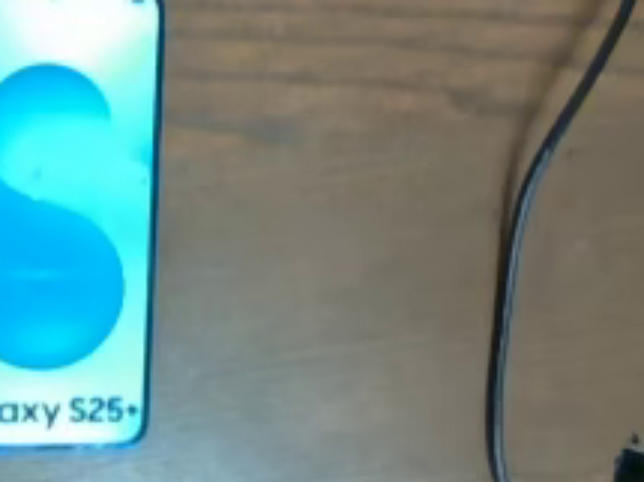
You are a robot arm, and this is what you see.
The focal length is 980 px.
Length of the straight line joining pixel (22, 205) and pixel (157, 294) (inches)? about 2.3 inches
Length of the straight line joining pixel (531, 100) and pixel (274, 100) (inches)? about 4.0 inches
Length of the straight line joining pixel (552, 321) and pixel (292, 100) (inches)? about 5.3 inches
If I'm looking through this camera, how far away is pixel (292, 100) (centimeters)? about 34.8 centimeters
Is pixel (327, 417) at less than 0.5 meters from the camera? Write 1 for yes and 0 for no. 1
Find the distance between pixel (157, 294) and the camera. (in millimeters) about 339 millimeters
